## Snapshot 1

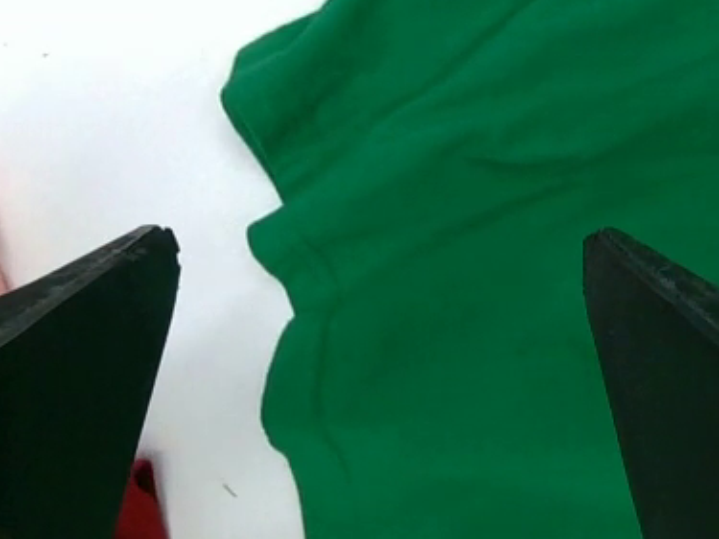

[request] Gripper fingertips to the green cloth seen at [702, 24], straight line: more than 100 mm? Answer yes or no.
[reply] Yes
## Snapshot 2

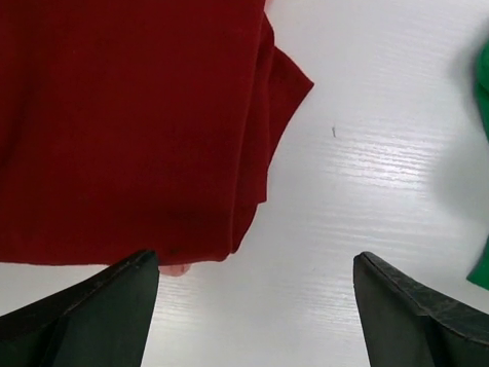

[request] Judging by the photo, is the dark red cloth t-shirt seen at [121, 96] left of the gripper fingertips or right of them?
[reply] left
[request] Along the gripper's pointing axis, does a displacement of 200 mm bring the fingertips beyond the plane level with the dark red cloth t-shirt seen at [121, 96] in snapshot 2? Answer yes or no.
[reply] Yes
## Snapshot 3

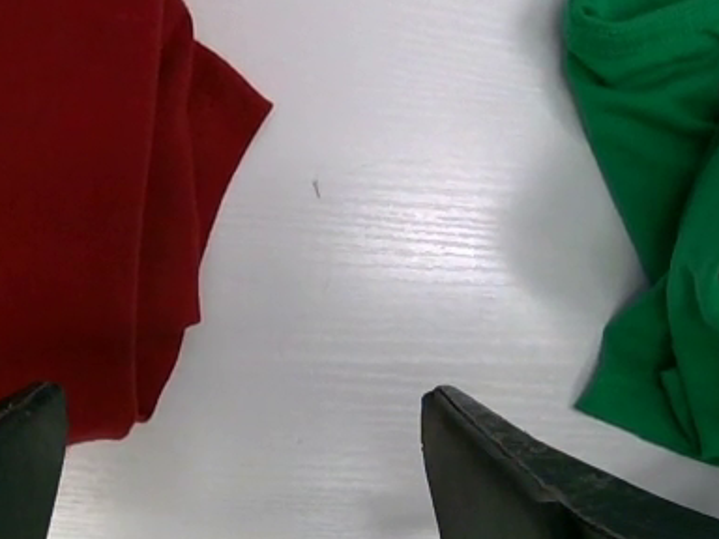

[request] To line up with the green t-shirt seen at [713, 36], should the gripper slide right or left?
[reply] right
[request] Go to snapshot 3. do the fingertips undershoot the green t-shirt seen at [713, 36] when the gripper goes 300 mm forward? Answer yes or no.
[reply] No
